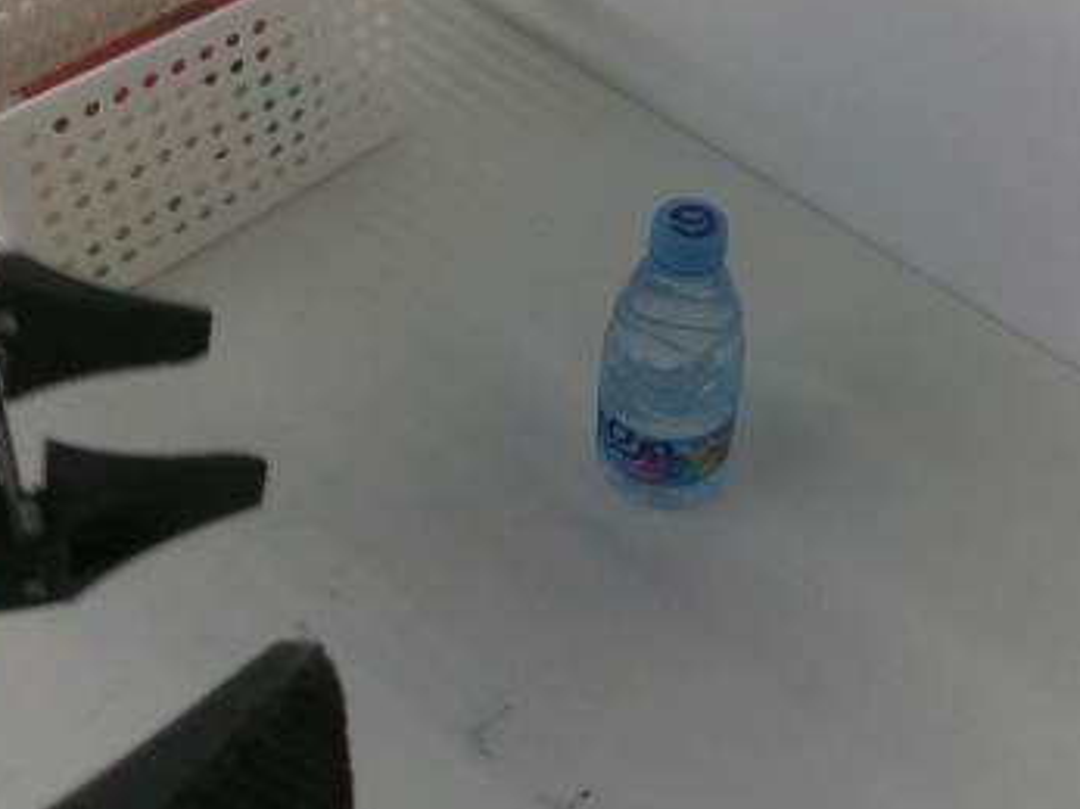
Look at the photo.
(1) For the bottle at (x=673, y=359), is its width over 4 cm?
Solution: yes
